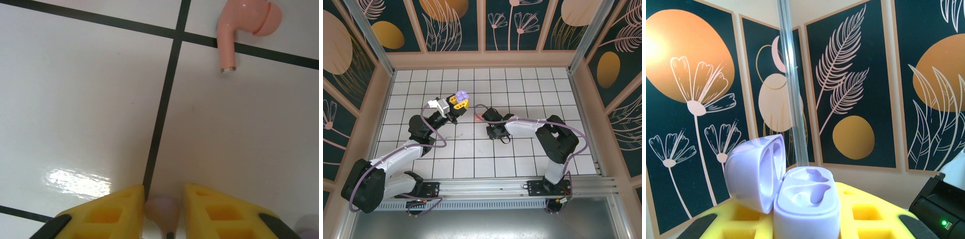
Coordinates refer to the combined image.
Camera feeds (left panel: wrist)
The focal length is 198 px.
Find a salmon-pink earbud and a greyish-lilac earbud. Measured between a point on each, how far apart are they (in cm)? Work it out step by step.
Salmon-pink earbud: pixel (244, 25), depth: about 7.5 cm
Greyish-lilac earbud: pixel (162, 209), depth: about 8.8 cm
Offset across the image: about 8.3 cm
Depth offset = 8.8 - 7.5 = 1.3 cm
Total distance = sqrt(offset across the image^2 + depth offset^2) = sqrt(8.3^2 + 1.3^2) = 8.4 cm
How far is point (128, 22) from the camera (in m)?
0.085
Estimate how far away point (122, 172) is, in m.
0.094
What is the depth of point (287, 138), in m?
0.088
